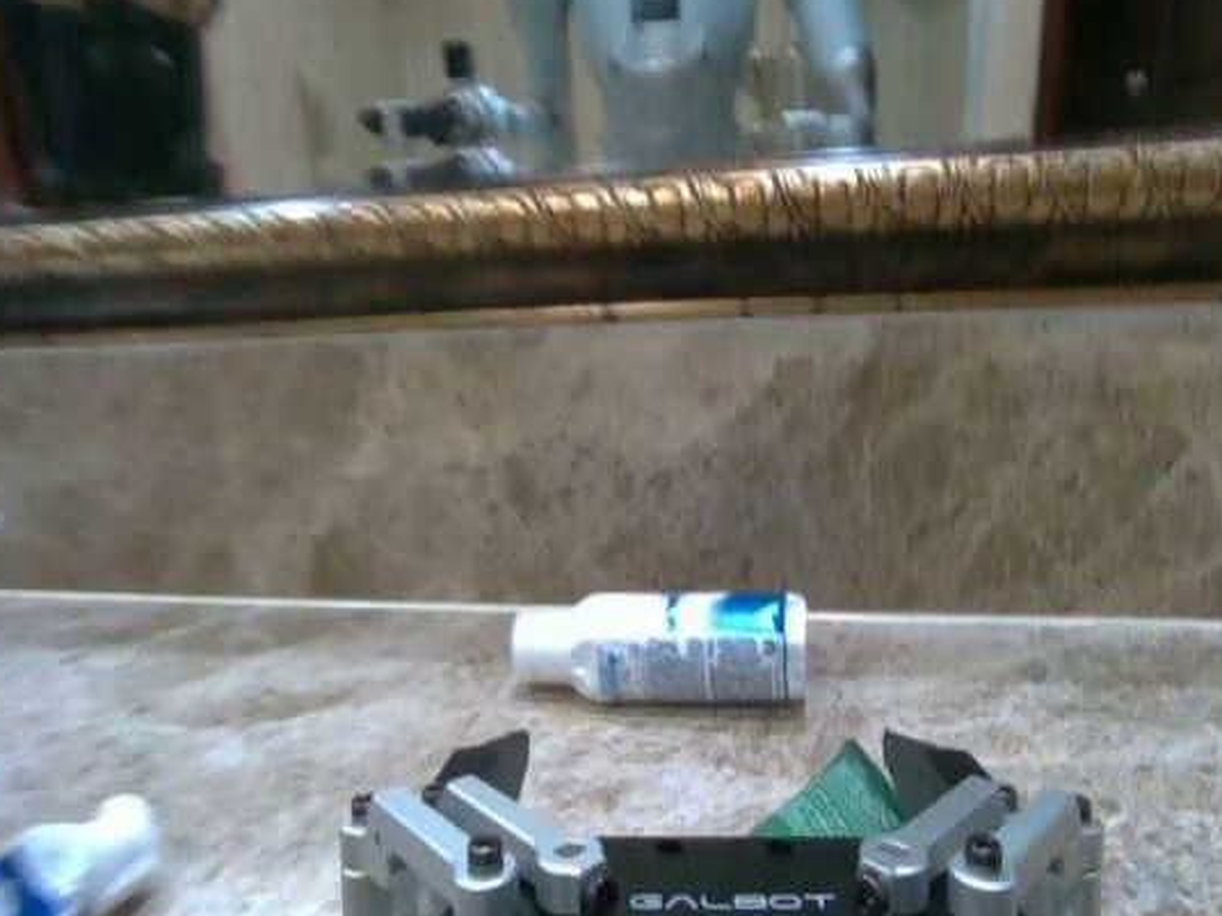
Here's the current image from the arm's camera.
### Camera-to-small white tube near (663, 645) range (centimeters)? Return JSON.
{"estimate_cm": 34}

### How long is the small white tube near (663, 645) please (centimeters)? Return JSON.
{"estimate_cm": 14}

